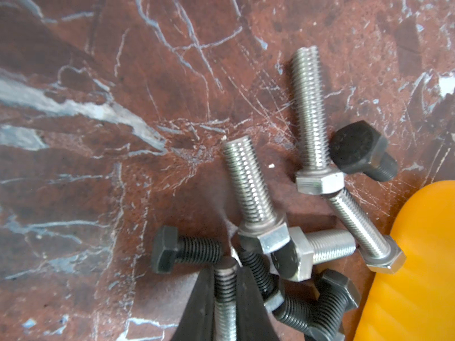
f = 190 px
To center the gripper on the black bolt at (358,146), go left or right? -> Right.
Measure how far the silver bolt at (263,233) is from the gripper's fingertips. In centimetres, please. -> 3.1 centimeters.
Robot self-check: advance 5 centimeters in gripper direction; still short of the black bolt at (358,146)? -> No.
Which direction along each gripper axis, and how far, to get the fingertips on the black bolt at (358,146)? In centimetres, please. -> 6.8 centimeters right, 5.4 centimeters up and 3.0 centimeters forward.
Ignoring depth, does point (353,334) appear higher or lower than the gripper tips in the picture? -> Lower.
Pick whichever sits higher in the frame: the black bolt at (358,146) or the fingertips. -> The black bolt at (358,146).
